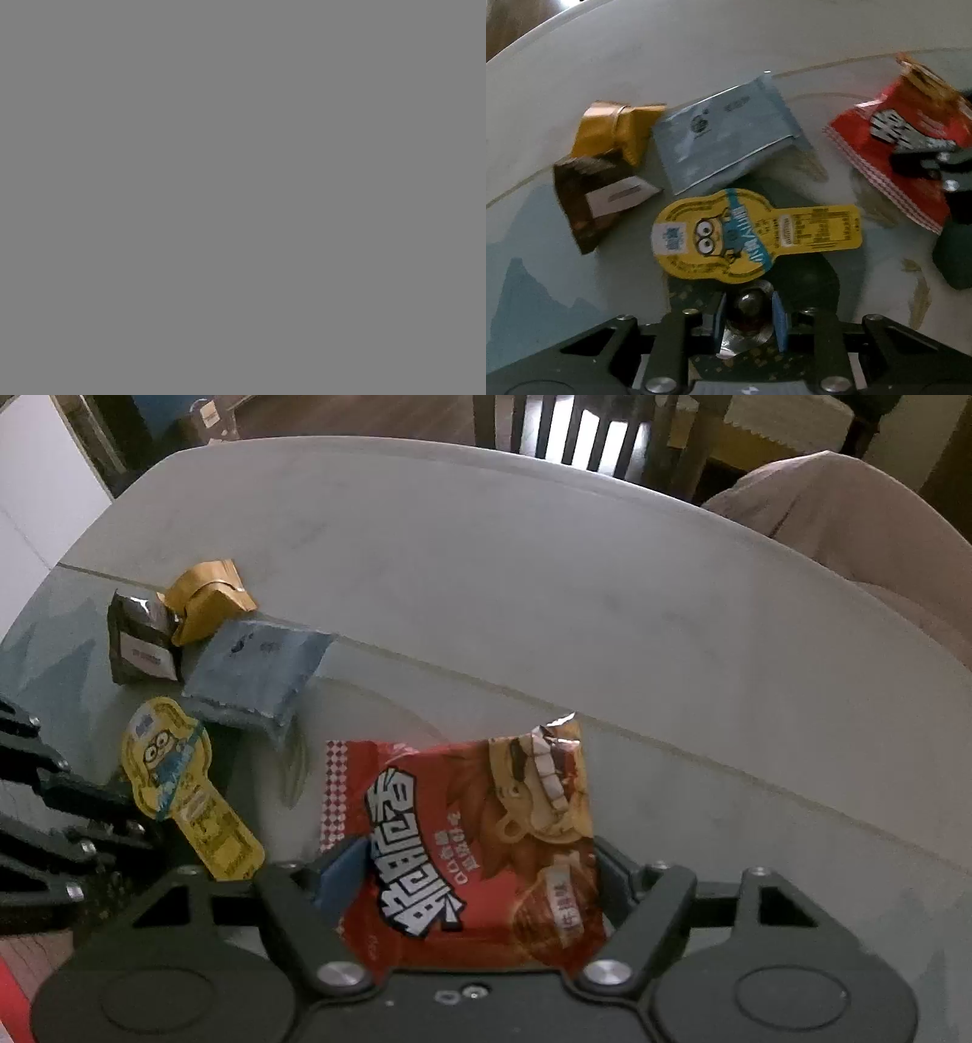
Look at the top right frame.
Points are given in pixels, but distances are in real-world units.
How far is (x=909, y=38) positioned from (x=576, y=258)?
1.053 feet

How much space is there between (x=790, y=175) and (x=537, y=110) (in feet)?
0.657

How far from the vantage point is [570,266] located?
6.52 inches

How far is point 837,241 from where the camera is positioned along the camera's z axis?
154 millimetres

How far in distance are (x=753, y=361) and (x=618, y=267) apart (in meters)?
0.096

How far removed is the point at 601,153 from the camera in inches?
6.31

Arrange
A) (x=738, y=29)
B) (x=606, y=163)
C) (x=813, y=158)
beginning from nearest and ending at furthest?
(x=606, y=163) → (x=813, y=158) → (x=738, y=29)

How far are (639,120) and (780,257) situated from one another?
4.57 inches

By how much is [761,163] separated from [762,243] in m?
0.043

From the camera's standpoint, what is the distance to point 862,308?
0.155 m

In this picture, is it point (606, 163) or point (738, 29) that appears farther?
point (738, 29)

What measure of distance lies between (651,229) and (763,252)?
0.067 metres

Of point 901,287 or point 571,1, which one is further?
point 571,1

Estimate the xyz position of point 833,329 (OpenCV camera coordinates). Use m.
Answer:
(0.031, 0.040, 0.080)

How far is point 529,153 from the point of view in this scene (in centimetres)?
18.7

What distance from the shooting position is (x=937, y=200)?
0.482ft

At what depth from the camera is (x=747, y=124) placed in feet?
0.532

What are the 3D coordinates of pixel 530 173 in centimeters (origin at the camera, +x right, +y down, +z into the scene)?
(-14.6, -2.1, 18.3)

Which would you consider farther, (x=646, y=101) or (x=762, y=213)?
(x=646, y=101)

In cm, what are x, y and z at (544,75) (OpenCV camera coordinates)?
(-16.0, -10.8, 20.6)

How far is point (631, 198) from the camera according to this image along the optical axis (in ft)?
0.519

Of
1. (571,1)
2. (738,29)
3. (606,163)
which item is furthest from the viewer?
(571,1)

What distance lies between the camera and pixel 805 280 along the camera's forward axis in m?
0.159
